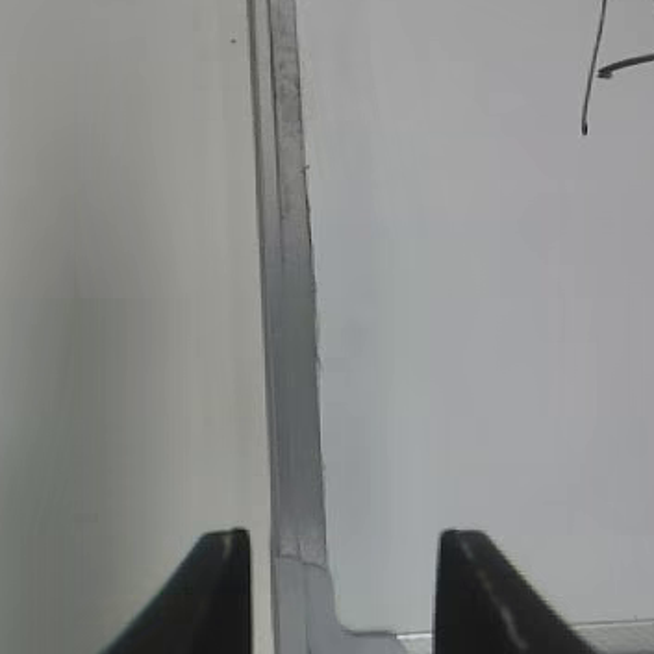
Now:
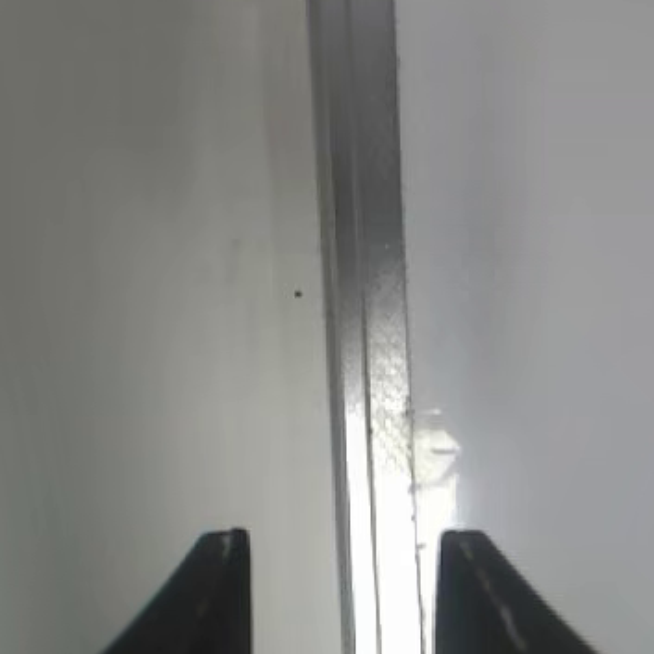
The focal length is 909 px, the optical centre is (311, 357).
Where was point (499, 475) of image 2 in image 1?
[356, 155]
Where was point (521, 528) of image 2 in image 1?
[372, 189]
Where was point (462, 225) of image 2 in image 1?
[325, 12]
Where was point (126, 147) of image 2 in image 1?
out of view
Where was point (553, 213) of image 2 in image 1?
[378, 8]
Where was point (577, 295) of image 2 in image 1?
[396, 52]
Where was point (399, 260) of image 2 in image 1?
[289, 33]
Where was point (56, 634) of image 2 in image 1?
[66, 255]
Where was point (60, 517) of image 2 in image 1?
[74, 180]
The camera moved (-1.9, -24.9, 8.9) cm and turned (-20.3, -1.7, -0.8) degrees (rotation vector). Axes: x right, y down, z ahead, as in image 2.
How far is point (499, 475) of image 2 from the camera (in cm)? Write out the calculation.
In image 1: (356, 155)
Lens distortion: small
Corrected for the turn = (356, 155) rotated by (20.3, 1.7, 0.8) degrees = (399, -229)
Shift in y = -229 - 475 = -704 px
Pixels from centre = -229 - 357 = -586 px
Depth = (focal length * move down - pixels from centre * move ahead) / shift = (909 * (-24.9) - (-586) * 8.9) / (-704) = (-22634.1 - (-5215.4)) / (-704) = -17418.7 / (-704) = 24.7 cm
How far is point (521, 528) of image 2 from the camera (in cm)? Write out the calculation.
In image 1: (372, 189)
Lens distortion: small
Corrected for the turn = (372, 189) rotated by (20.3, 1.7, 0.8) degrees = (415, -184)
Shift in y = -184 - 528 = -712 px
Pixels from centre = -184 - 357 = -541 px
Depth = (focal length * move down - pixels from centre * move ahead) / shift = (909 * (-24.9) - (-541) * 8.9) / (-712) = (-22634.1 - (-4814.9)) / (-712) = -17819.2 / (-712) = 25.0 cm
